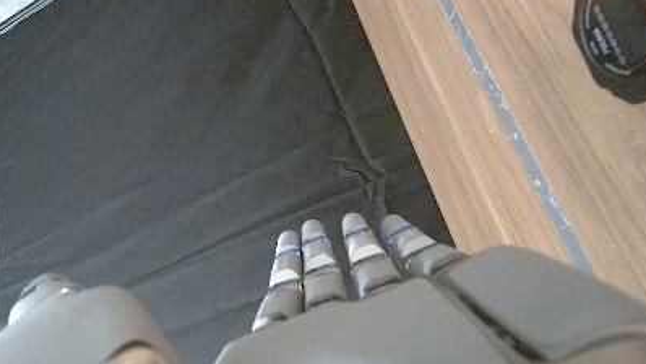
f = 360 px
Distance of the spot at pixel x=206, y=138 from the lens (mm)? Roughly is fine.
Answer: 662 mm.
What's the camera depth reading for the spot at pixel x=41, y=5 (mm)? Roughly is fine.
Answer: 883 mm.
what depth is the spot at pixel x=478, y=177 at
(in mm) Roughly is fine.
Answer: 403 mm.
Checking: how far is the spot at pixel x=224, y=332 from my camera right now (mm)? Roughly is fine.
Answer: 541 mm.
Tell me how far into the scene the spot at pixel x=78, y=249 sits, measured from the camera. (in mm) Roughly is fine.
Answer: 629 mm.
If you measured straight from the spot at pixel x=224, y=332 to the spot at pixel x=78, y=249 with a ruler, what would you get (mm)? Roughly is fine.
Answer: 341 mm.
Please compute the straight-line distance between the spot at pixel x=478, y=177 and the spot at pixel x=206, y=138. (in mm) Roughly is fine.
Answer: 464 mm.
